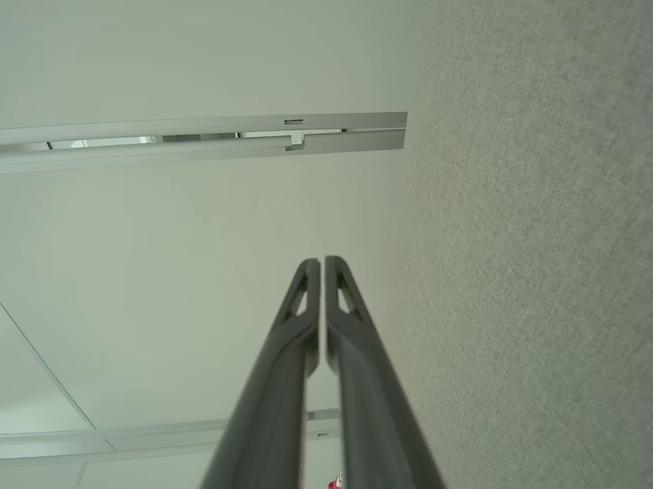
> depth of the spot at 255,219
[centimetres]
79.1
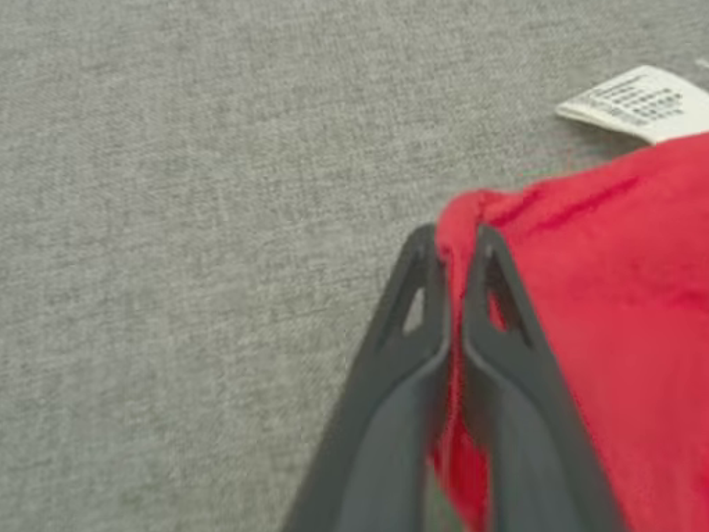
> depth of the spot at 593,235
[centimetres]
12.5
